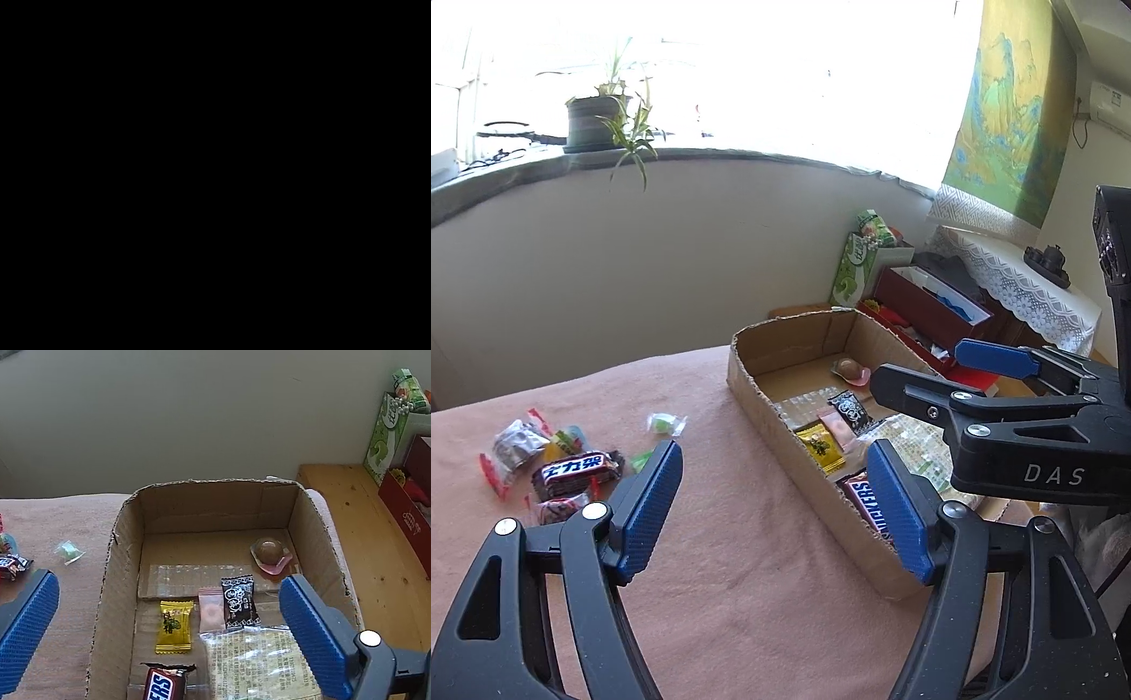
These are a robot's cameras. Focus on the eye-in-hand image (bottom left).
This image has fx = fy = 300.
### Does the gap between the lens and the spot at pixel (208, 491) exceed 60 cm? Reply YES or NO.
NO

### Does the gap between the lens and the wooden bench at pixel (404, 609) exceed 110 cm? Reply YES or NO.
NO

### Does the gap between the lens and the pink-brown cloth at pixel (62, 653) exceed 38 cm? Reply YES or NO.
NO

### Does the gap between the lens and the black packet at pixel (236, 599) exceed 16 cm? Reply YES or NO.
YES

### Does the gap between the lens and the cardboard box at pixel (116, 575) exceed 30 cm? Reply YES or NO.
NO

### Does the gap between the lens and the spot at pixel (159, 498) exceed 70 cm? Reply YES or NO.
NO

